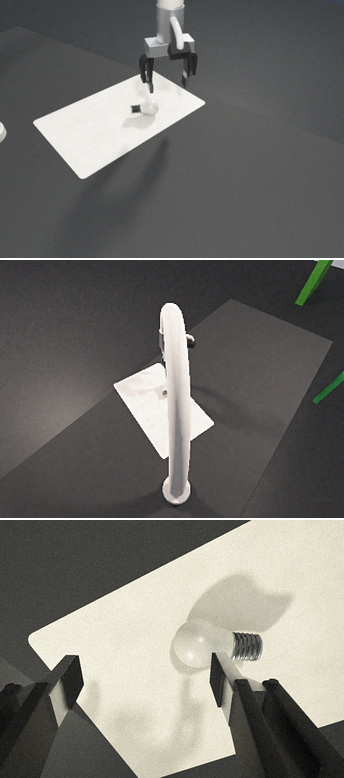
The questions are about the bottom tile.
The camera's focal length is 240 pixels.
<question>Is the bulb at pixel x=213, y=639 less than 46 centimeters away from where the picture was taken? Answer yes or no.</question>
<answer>Yes.</answer>
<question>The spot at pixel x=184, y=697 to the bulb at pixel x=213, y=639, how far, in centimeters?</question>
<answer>About 9.8 centimeters apart.</answer>
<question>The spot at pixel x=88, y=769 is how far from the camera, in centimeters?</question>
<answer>The depth is 147.0 centimeters.</answer>
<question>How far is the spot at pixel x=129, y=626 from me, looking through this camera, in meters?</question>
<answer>0.234 meters or so.</answer>
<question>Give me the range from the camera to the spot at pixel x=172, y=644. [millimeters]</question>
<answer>I'd say 245 millimeters.</answer>
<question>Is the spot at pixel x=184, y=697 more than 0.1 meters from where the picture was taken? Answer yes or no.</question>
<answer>Yes.</answer>
